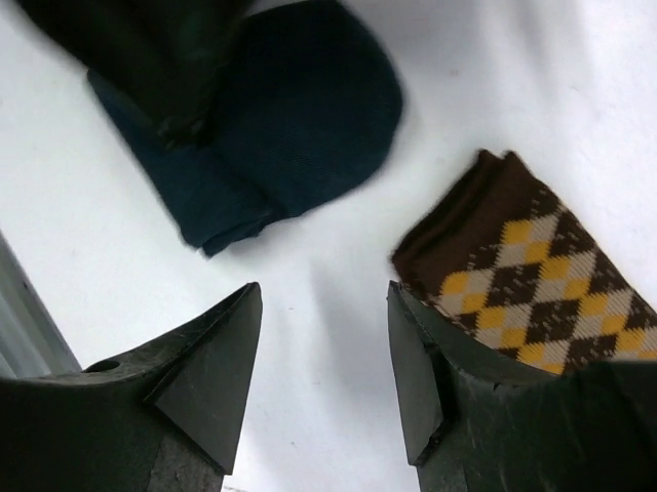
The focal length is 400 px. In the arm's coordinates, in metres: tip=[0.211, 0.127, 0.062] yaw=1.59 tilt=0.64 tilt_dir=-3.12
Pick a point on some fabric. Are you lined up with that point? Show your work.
Fabric: pixel (306, 112)
Going straight down, the gripper lands at: (327, 253)
Offset right in the picture: about -0.008 m
Offset up in the picture: about 0.067 m
Picture right, in the arm's axes = (cos(yaw), sin(yaw)) = (cos(1.59), sin(1.59)) = (-0.019, 1.000)
Picture up, in the arm's axes = (-sin(yaw), cos(yaw)) = (-1.000, -0.019)
Move = offset right * picture right + offset up * picture up = -0.008 * (-0.019, 1.000) + 0.067 * (-1.000, -0.019) = (-0.067, -0.009) m
Target = tip + move = (0.211, 0.127) + (-0.067, -0.009) = (0.144, 0.118) m
Length of the move = sqrt((-0.067)^2 + (-0.009)^2) = 0.068 m
Lined up (within 0.02 m)? 0.068 >= 0.02, so no
